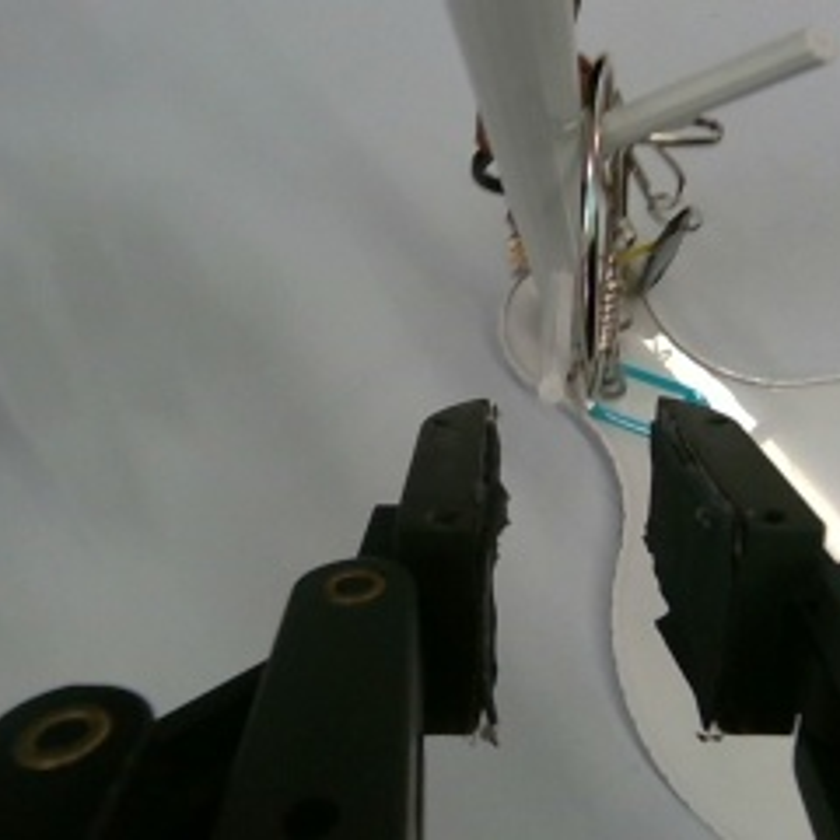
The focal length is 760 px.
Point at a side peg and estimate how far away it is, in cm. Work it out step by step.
Pixel: (715, 89)
Endpoints: (602, 136), (828, 42)
Apparent size = sqrt((828 - 602)**2 + (136 - 42)**2) = 245 px
Physical size ~ 4.3 cm
Distance from the camera = focal length * physical size / apparent size = 760 * 4.3 / 245 = 13.3 cm
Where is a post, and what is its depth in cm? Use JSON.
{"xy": [530, 162], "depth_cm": 15.3}
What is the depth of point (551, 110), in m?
0.137
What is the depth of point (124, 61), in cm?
35.3
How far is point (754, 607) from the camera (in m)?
0.076
